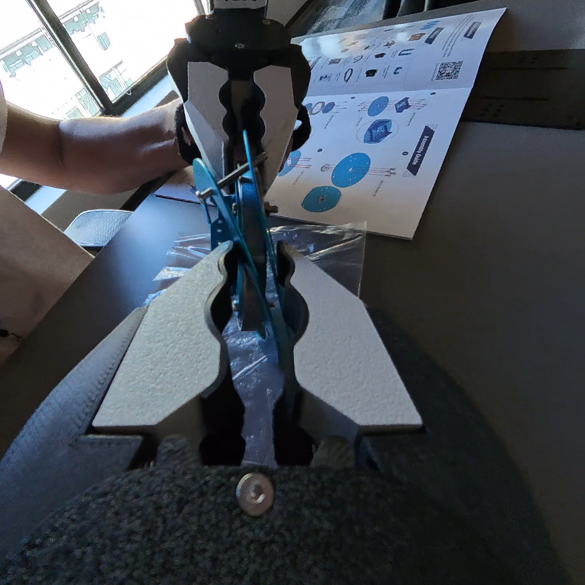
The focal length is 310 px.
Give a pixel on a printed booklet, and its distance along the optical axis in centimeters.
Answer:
(392,147), 30.0 centimeters

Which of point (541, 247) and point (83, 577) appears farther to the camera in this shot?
point (541, 247)

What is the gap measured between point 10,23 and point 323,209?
6.752ft

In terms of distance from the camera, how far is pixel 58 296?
11.72 inches

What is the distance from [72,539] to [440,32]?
52.5 centimetres

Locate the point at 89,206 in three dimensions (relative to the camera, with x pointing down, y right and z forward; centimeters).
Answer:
(-47.1, -111.8, 157.9)

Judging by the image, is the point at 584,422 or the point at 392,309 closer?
the point at 584,422

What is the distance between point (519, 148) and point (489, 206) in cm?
7.1

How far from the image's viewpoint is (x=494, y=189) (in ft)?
0.810

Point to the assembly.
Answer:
(211, 188)

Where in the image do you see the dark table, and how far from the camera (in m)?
(493, 309), 0.195 m

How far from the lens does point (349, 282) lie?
22.6 centimetres

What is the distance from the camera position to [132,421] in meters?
0.062

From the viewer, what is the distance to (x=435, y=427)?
6.8cm

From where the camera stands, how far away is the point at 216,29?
0.657 feet

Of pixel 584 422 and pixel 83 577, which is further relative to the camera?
pixel 584 422

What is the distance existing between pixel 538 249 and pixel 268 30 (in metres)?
0.230

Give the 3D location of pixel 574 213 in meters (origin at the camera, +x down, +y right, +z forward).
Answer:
(-0.052, 0.180, 0.221)

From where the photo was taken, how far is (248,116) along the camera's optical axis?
210mm

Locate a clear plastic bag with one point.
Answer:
(324, 248)

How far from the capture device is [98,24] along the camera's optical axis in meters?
1.628
